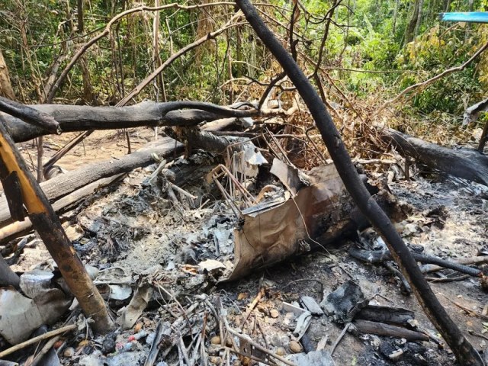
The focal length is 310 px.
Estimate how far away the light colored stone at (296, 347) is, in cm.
212.5
